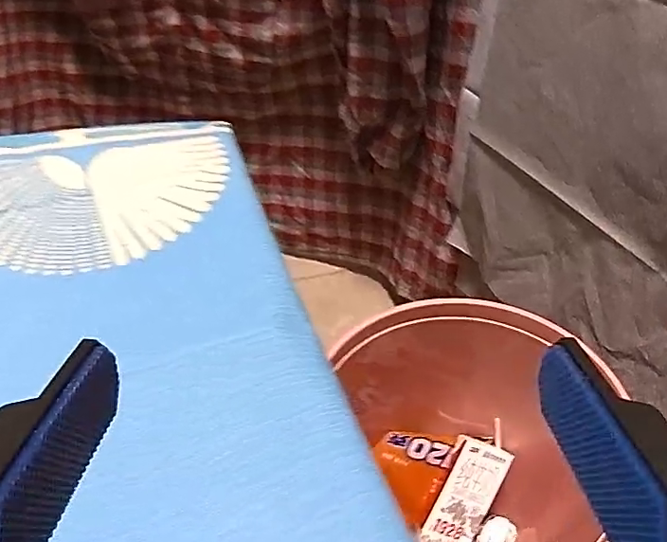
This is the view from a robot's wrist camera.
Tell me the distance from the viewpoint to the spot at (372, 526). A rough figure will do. It's 27 centimetres away.
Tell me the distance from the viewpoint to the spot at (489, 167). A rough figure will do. It's 55 centimetres away.
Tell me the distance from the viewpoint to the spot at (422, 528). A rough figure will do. It's 49 centimetres away.
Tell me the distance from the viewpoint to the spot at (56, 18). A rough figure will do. It's 72 centimetres away.
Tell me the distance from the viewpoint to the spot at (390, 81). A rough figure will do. It's 61 centimetres away.
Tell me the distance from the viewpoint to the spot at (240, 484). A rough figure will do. It's 29 centimetres away.
